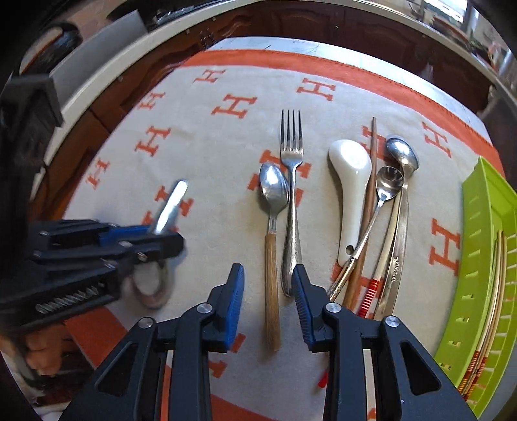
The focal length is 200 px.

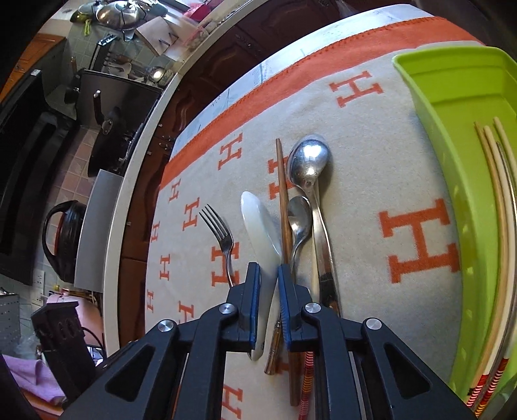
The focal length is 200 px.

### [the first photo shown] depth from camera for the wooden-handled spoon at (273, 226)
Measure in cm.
15.1

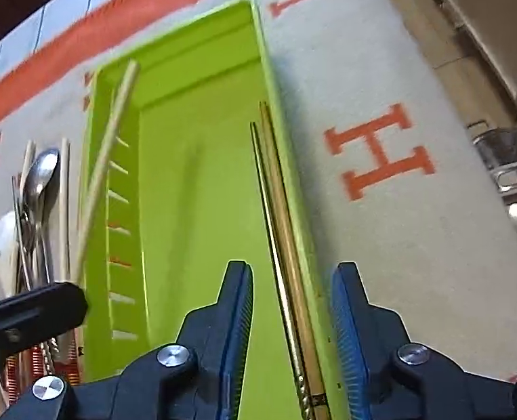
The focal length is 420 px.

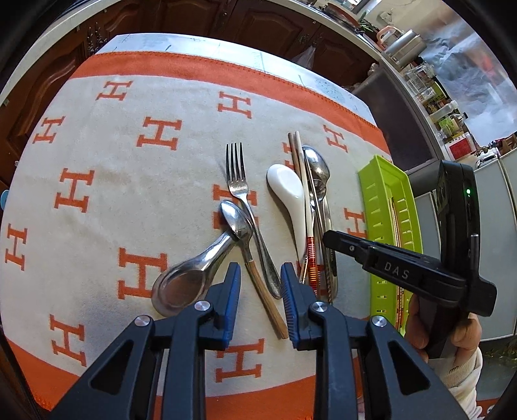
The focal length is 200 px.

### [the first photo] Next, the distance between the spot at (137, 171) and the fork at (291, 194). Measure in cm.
17.9

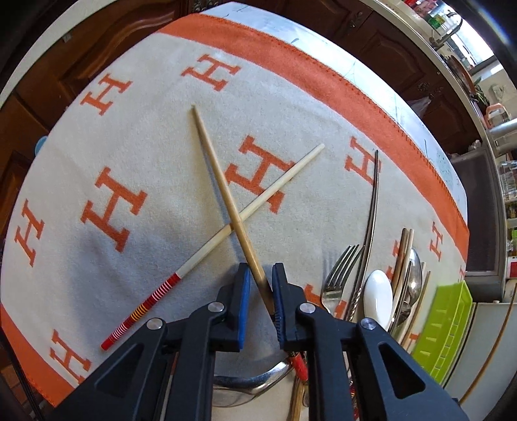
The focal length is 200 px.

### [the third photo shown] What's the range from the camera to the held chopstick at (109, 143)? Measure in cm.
23.5

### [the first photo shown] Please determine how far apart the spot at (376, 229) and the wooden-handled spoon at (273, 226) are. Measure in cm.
8.4

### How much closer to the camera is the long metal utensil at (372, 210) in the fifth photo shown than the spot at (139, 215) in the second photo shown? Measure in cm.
31.3

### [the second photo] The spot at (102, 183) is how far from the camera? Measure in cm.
42.9

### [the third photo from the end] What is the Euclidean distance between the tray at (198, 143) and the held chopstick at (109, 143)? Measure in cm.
5.5

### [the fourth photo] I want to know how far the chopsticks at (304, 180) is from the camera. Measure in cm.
22.7

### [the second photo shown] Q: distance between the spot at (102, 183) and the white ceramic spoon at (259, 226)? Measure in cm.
57.9

